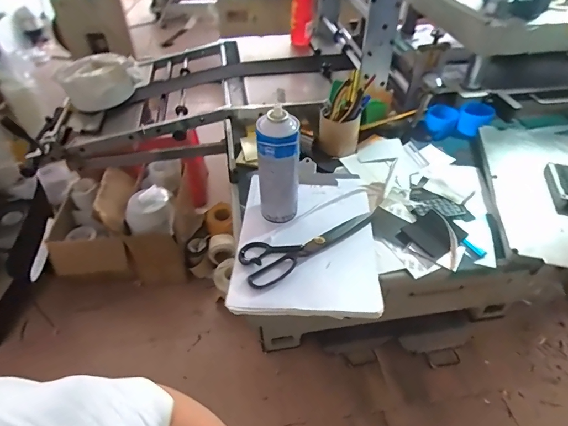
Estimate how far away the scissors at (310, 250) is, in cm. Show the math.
Edge pixels: (244, 265), (372, 214)
True size across the view ≈ 22.8 cm
Size in the image = √((372 - 244)² + (265 - 214)²) = 138 px
Focal length ≈ 370 px
Distance from the camera = focal length × true size / size in the image = 370 × 22.8 / 138 = 61.1 cm
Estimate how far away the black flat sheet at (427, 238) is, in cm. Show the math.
Edge pixels: (396, 237), (467, 235)
True size across the view ≈ 12.0 cm
Size in the image = √((467 - 396)² + (237 - 235)²) = 71 px
Distance from the camera = focal length × true size / size in the image = 370 × 12.0 / 71 = 62.5 cm
